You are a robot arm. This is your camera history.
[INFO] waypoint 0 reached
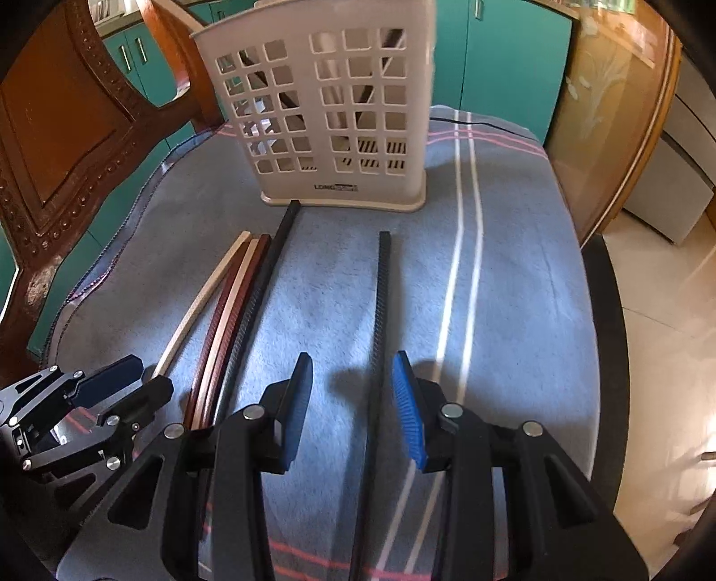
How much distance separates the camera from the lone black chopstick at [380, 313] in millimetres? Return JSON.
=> {"answer_mm": 134}
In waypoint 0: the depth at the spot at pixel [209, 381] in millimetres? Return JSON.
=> {"answer_mm": 124}
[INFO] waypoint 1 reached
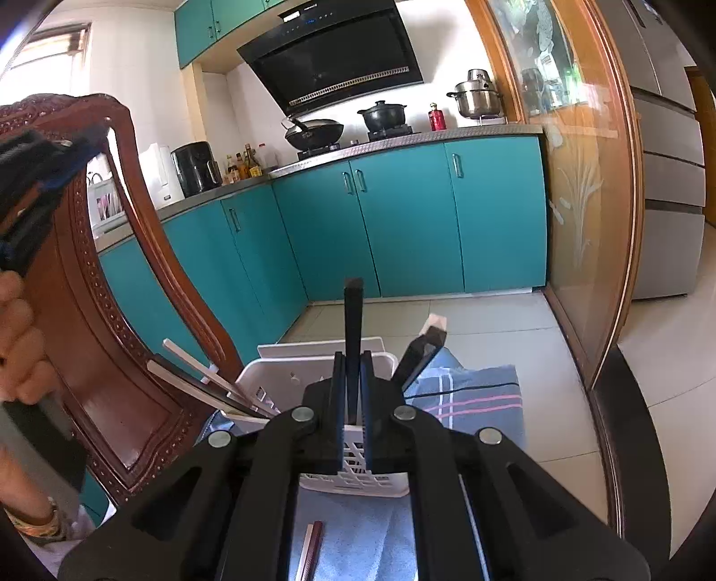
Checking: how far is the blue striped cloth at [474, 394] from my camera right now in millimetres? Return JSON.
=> {"answer_mm": 268}
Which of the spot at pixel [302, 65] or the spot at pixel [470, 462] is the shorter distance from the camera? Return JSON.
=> {"answer": "spot at pixel [470, 462]"}
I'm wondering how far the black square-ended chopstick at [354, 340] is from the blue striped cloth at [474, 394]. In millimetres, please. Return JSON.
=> {"answer_mm": 229}
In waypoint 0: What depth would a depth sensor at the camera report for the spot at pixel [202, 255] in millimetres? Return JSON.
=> {"answer_mm": 174}
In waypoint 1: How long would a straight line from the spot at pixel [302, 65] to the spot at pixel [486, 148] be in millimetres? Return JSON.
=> {"answer_mm": 1009}
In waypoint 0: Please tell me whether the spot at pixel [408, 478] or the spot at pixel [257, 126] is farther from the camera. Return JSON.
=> {"answer": "spot at pixel [257, 126]"}
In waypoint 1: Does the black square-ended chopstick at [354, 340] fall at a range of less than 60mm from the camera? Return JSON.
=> {"answer": false}
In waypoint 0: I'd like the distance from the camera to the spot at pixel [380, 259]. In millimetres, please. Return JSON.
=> {"answer_mm": 152}
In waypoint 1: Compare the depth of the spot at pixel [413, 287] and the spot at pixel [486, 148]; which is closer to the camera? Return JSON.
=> {"answer": "spot at pixel [486, 148]"}
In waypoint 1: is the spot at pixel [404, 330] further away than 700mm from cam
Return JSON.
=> {"answer": true}
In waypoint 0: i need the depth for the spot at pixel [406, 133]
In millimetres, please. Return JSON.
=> {"answer_mm": 128}
